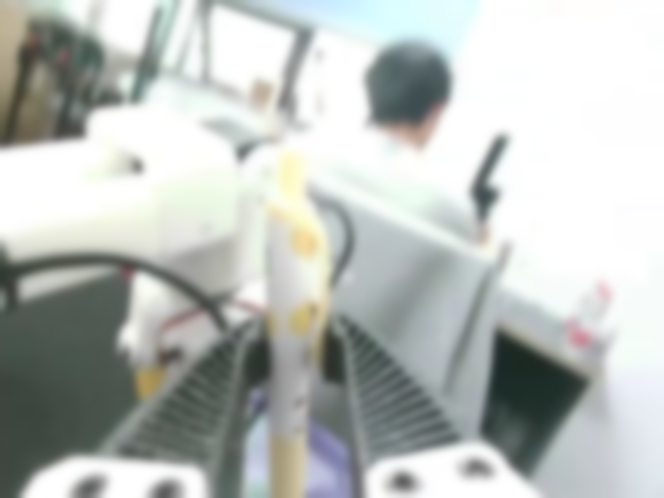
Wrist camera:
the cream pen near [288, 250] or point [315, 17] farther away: point [315, 17]
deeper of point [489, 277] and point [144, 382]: point [489, 277]
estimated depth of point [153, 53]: 263 cm
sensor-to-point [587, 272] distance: 188 cm
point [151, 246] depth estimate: 14 cm
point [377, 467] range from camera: 7 cm
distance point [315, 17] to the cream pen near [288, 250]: 278 cm
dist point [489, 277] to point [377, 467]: 61 cm
